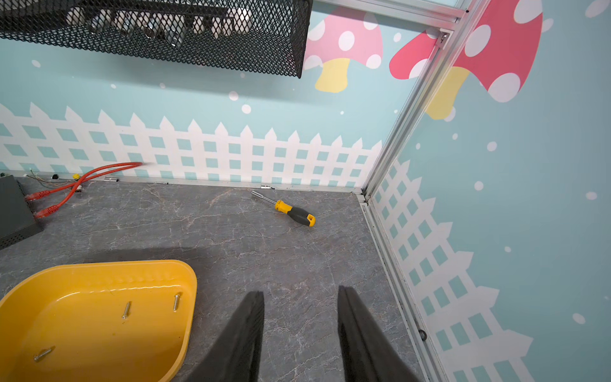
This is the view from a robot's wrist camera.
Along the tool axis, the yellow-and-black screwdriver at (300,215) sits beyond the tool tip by 38.8 centimeters.
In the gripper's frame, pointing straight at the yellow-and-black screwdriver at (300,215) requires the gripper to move down.
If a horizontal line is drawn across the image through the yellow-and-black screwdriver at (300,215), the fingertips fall below it.
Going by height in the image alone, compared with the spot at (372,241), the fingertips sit lower.
